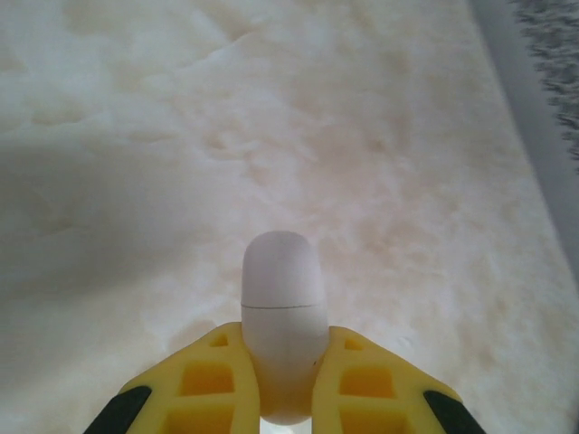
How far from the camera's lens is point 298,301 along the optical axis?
78 millimetres

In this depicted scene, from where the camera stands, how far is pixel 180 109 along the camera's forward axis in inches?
7.31

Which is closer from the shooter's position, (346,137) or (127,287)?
(127,287)

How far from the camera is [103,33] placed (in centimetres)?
17.0

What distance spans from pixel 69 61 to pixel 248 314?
148mm

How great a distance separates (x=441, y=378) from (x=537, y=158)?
0.50 meters

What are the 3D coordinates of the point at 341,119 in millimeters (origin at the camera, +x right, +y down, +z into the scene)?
(44, -76, 270)

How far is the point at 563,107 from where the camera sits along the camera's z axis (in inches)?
21.82

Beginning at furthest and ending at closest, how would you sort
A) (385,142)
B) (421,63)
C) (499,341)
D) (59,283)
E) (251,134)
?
(421,63) > (499,341) > (385,142) > (251,134) > (59,283)

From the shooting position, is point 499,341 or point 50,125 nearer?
point 50,125

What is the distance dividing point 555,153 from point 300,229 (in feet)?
1.88

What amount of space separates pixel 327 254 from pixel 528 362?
0.968 ft

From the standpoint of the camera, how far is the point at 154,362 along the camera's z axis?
0.485 ft

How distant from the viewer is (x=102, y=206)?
15.0 cm

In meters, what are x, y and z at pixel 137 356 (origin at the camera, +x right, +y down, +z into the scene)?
(-0.060, 0.056, 0.144)

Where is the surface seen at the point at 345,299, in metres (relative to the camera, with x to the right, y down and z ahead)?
(0.039, 0.050, 0.225)

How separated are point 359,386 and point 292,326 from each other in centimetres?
1.8

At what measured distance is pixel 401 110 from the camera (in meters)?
0.33

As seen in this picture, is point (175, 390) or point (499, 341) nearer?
point (175, 390)

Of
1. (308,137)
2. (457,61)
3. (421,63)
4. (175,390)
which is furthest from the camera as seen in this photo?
(457,61)

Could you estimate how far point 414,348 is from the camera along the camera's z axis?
256mm

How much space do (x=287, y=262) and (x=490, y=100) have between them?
539mm

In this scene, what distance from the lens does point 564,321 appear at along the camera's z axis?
463mm
